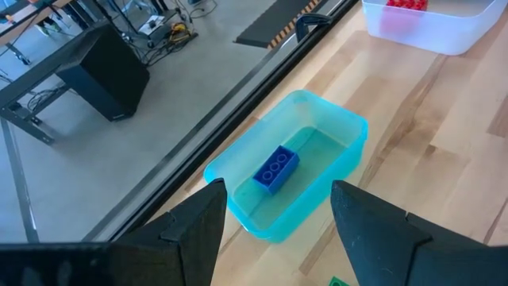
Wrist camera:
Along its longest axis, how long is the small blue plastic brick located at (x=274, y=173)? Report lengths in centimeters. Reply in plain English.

Taking its longest dimension, the small blue plastic brick located at (x=274, y=173) measures about 6.4 centimeters.

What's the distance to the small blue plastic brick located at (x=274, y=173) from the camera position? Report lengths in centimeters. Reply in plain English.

The depth of the small blue plastic brick located at (x=274, y=173) is 35.2 centimeters.

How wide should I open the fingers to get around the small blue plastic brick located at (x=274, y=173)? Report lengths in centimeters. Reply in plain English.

The estimated width of the small blue plastic brick located at (x=274, y=173) is 3.8 centimeters.

